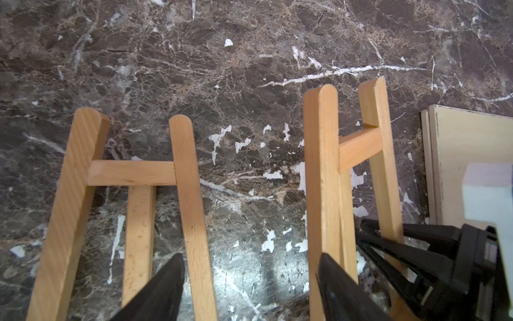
> Which way is the easel leg at (89,127) from the fingertips, left or right, and how far? Report lengths in cm. Just the number. Positive means right.
-12.3
> Is the target, the short wooden strip at (109,173), left or right of where the fingers are?
left
> What is the forward (approach-axis) distance from the jaw tips to the short wooden strip at (109,173)? Report lengths in cm. Just the number.
5.8
> How far forward until the jaws are level with the easel leg at (89,127)? Report lengths in cm. Just the number.
7.1
> In the gripper's own coordinates, how far up or down is the easel leg at (89,127) from its approach axis? Report lengths in cm. Just the number. Count down as positive.
-4.7
